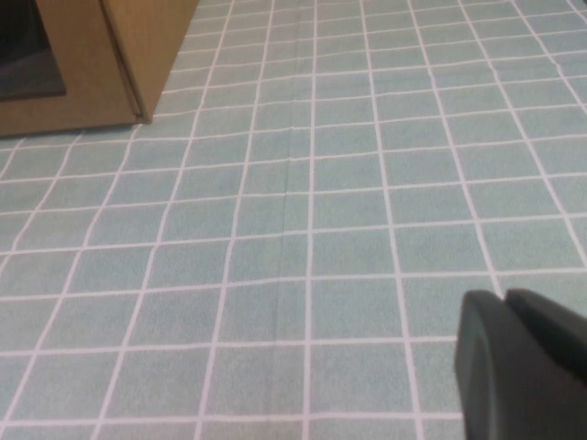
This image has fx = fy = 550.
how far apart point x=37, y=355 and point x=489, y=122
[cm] 32.0 cm
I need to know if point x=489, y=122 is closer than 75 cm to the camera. yes
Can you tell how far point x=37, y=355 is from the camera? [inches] 11.2 in
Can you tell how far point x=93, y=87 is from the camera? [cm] 41.6 cm
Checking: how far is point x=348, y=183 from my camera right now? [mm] 358 mm
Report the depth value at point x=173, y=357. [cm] 27.2 cm
